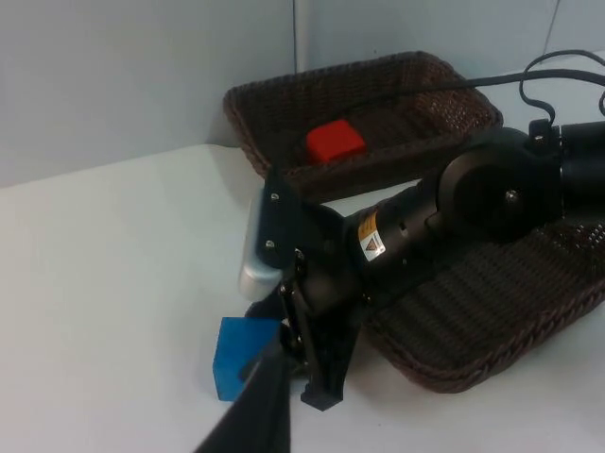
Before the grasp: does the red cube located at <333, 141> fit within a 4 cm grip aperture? no
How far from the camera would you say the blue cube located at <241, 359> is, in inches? 17
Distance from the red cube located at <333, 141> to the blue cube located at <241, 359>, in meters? 0.29
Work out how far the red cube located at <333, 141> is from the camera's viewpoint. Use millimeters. 632
